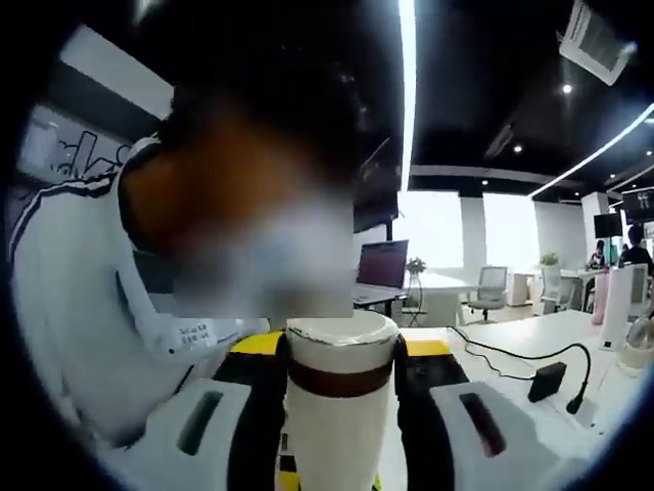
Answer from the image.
Operator: what depth is the spot at (331, 339) at
(Unit: feet)
Robot: About 0.3ft.
Operator: Give me the range from the camera to the spot at (391, 91). (Unit: feet)
Robot: About 6.8ft.
Operator: Tell me the distance from the viewpoint to the spot at (517, 264). (Unit: feet)
Robot: About 11.4ft.
Operator: Please report the distance between the lens and the spot at (447, 209). (Unit: feet)
Robot: About 14.0ft.
Operator: Camera-to-spot at (453, 169) range? (Unit: feet)
Robot: About 11.4ft.
Operator: Which of the spot at (393, 76) and the spot at (417, 97) is at the front, depth-wise?
Robot: The spot at (393, 76).
Operator: The spot at (391, 91) is how far from the spot at (393, 76)? (Unit: feet)
Robot: About 0.8ft.
